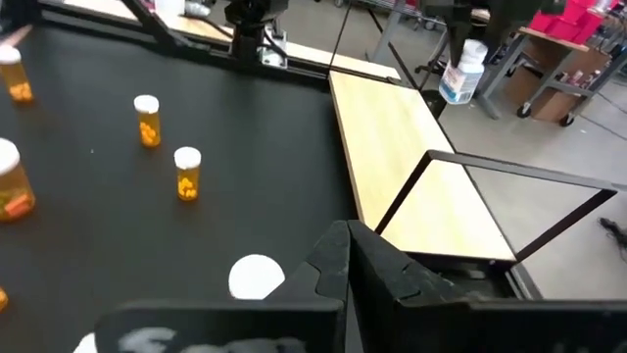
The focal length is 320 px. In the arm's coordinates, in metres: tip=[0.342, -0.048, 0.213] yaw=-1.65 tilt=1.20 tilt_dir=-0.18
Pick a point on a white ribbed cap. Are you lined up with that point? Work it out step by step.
White ribbed cap: pixel (10, 153)
Spot straight below the gripper: below the picture
Error right in the picture ~ -0.248 m
Error up in the picture ~ 0.150 m
Picture right, in the arm's axes = (cos(yaw), sin(yaw)) = (cos(-1.65), sin(-1.65)) = (-0.079, -0.997)
Picture up, in the arm's axes = (-sin(yaw), cos(yaw)) = (0.997, -0.079)
Move = error right * picture right + error up * picture up = -0.248 * (-0.079, -0.997) + 0.150 * (0.997, -0.079) = (0.169, 0.235) m
New position = tip + move = (0.342, -0.048) + (0.169, 0.235) = (0.511, 0.187) m
Length of the move = sqrt(0.169**2 + 0.235**2) = 0.289 m
Lined up (within 0.02 m)? 0.289 >= 0.02, so no
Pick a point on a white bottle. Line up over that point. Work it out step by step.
White bottle: pixel (460, 79)
Spot straight below the gripper: below the picture
Error right in the picture ~ 0.232 m
Error up in the picture ~ 0.380 m
Picture right, in the arm's axes = (cos(yaw), sin(yaw)) = (cos(-1.65), sin(-1.65)) = (-0.079, -0.997)
Picture up, in the arm's axes = (-sin(yaw), cos(yaw)) = (0.997, -0.079)
Move = error right * picture right + error up * picture up = 0.232 * (-0.079, -0.997) + 0.380 * (0.997, -0.079) = (0.361, -0.261) m
New position = tip + move = (0.342, -0.048) + (0.361, -0.261) = (0.703, -0.309) m
Length of the move = sqrt(0.361**2 + (-0.261)**2) = 0.445 m
Already lined up (within 0.02 m)? 0.445 >= 0.02, so no
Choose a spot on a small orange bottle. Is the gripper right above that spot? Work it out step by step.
Small orange bottle: pixel (16, 191)
Spot straight below the gripper: below the picture
Error right in the picture ~ -0.246 m
Error up in the picture ~ 0.136 m
Picture right, in the arm's axes = (cos(yaw), sin(yaw)) = (cos(-1.65), sin(-1.65)) = (-0.079, -0.997)
Picture up, in the arm's axes = (-sin(yaw), cos(yaw)) = (0.997, -0.079)
Move = error right * picture right + error up * picture up = -0.246 * (-0.079, -0.997) + 0.136 * (0.997, -0.079) = (0.155, 0.235) m
New position = tip + move = (0.342, -0.048) + (0.155, 0.235) = (0.497, 0.187) m
Length of the move = sqrt(0.155**2 + 0.235**2) = 0.282 m
Lined up (within 0.02 m)? 0.282 >= 0.02, so no
